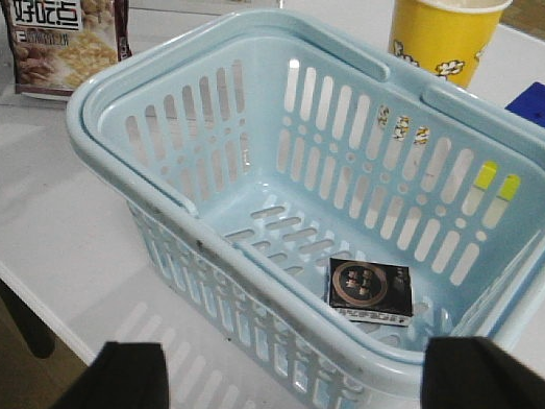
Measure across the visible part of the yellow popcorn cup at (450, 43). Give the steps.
Actual size ≈ 9.7 cm
Edges: (390, 43), (487, 43)
Size in the image = 487 - 390 = 97 px
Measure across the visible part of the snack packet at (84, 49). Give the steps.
Actual size ≈ 13.1 cm
Edges: (11, 49), (128, 49)
Size in the image = 128 - 11 = 117 px
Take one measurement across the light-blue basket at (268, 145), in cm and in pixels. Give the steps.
Actual size ≈ 25.8 cm
Edges: (209, 319), (419, 70)
Size in the image = sqrt((419 - 209)^2 + (319 - 70)^2) = 326 px
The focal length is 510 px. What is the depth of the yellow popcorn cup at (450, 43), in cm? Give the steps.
Distance from the camera = focal length * actual size / size in the image = 510 * 9.7 / 97 = 51.0 cm
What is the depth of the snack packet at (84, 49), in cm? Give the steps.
Distance from the camera = focal length * actual size / size in the image = 510 * 13.1 / 117 = 57.1 cm
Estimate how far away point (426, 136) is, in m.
0.430
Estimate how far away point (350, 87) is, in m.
0.424
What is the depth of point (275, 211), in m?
0.535
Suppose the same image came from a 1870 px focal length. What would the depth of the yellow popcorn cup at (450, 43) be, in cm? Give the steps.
Distance from the camera = focal length * actual size / size in the image = 1870 * 9.7 / 97 = 187.0 cm
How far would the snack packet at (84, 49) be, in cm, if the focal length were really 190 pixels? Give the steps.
Distance from the camera = focal length * actual size / size in the image = 190 * 13.1 / 117 = 21.3 cm
